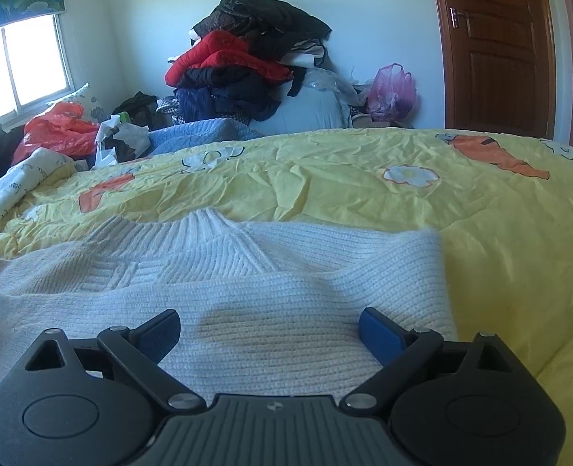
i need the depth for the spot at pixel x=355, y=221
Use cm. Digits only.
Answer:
23.5
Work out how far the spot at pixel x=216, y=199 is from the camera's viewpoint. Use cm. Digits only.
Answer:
30.7
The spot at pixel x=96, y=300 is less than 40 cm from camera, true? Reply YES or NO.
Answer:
YES
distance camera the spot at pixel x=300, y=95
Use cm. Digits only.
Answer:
147.2
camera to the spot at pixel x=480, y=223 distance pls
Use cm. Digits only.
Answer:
20.4
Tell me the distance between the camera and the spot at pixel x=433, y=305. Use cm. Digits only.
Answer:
11.6
